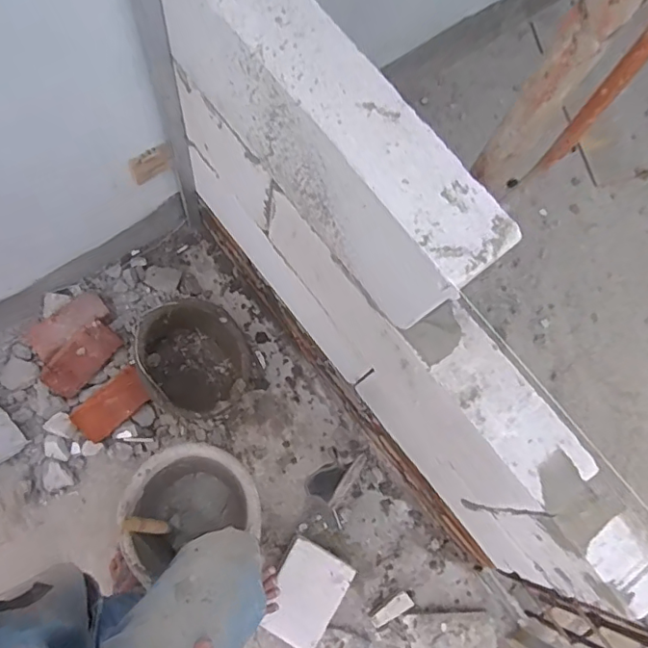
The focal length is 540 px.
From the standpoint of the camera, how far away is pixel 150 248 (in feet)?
4.482

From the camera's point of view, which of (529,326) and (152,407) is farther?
(529,326)

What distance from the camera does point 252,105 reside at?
0.722m

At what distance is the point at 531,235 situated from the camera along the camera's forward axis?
150.9cm

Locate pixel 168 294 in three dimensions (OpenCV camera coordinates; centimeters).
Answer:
(-38.9, -7.1, 132.0)

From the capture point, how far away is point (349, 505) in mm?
1274

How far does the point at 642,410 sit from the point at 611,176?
619mm

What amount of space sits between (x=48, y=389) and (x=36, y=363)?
0.073 metres

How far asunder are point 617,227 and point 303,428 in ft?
3.191

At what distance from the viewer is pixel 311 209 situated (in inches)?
30.42

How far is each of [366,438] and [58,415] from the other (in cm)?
73.1

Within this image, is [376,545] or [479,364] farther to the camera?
[376,545]

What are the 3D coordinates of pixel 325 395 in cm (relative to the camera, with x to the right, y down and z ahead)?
(-0.2, 18.0, 134.4)

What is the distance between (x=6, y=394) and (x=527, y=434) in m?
1.128

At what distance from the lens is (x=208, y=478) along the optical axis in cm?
121.3

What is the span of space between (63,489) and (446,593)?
92.5 centimetres

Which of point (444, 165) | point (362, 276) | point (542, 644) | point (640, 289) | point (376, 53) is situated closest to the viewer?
point (444, 165)

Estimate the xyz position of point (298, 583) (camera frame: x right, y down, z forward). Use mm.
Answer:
(-58, 560, 1132)

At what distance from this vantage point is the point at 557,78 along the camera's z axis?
53.6 centimetres

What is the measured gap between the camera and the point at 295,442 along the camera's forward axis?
130.7 cm

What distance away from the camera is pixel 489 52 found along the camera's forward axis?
1.666 m

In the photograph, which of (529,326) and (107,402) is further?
(529,326)

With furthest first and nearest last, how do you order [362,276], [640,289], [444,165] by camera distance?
1. [640,289]
2. [362,276]
3. [444,165]
